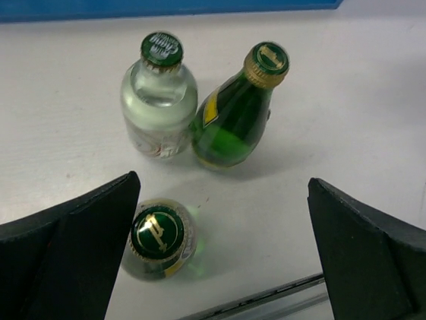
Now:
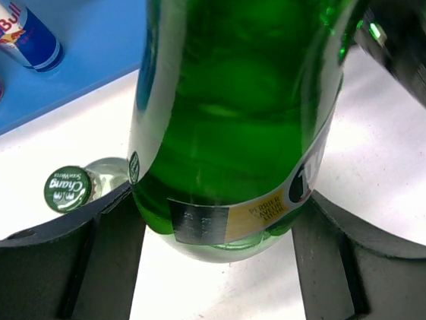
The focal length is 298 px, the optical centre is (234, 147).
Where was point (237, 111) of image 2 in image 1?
moved
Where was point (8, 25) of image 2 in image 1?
out of view
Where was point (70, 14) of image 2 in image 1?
out of view
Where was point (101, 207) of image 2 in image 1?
on the gripper
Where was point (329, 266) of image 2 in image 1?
on the gripper
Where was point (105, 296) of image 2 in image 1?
on the gripper
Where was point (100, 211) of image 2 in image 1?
on the gripper
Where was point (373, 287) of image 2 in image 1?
on the gripper
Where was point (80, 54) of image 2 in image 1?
out of view
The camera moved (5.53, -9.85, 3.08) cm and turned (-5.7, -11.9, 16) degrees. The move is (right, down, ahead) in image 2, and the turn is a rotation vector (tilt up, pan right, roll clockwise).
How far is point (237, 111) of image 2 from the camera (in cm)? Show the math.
Match in image 1: it moved, so can't triangulate
Estimated depth ≈ 7.1 cm
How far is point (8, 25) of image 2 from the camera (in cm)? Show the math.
Match in image 1: out of view, so can't triangulate
Estimated depth ≈ 28.0 cm
